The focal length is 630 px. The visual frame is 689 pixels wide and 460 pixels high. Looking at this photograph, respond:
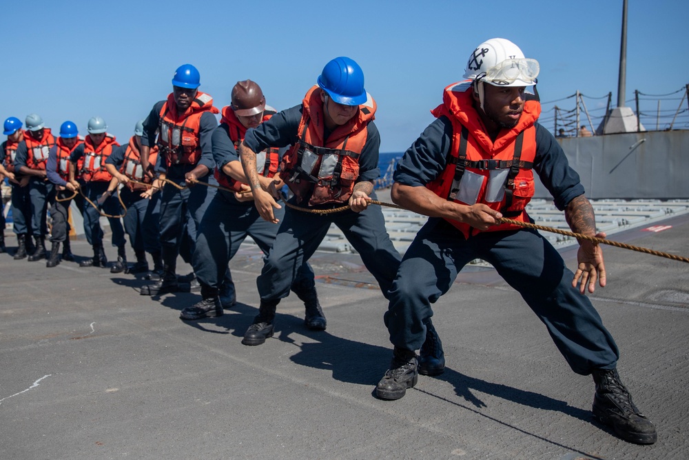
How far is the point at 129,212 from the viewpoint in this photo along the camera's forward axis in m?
8.72

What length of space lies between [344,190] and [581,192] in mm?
1655

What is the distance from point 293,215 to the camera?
4.72 metres

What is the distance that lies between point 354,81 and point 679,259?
2.24 meters

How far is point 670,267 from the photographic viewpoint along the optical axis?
7.29 metres

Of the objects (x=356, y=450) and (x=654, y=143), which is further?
(x=654, y=143)

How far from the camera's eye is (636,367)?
4.14 meters

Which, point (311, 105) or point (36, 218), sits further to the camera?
point (36, 218)

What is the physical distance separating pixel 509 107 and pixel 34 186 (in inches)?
361

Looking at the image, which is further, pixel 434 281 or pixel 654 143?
pixel 654 143

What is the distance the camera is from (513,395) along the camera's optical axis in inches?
146

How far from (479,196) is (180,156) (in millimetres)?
3950

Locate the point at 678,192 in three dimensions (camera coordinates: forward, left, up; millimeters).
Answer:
(19609, -10358, 1176)

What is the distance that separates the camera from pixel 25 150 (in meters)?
10.3

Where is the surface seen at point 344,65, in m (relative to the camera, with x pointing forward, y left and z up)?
(4.22, 0.00, 1.10)

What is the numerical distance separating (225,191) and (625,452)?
3.70 metres

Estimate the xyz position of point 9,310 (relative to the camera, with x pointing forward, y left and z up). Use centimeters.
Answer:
(631, 334, -80)

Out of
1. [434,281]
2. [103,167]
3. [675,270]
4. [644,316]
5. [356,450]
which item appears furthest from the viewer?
[103,167]

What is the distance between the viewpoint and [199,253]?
5543 mm

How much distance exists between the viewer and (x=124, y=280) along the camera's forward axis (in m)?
8.30

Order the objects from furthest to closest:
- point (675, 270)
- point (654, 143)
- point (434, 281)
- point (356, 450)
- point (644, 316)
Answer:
point (654, 143) > point (675, 270) > point (644, 316) > point (434, 281) > point (356, 450)

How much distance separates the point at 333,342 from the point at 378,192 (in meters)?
17.4

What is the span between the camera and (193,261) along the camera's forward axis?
5605mm
